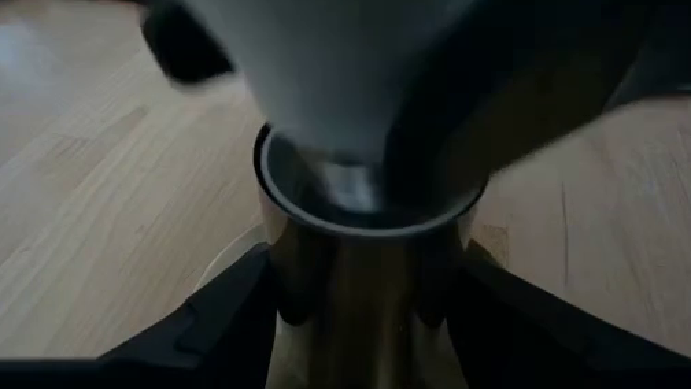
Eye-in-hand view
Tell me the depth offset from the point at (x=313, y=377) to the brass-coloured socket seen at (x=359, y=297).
-32 millimetres
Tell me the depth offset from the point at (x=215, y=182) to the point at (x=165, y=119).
32 millimetres
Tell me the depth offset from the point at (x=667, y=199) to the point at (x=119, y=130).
28 millimetres
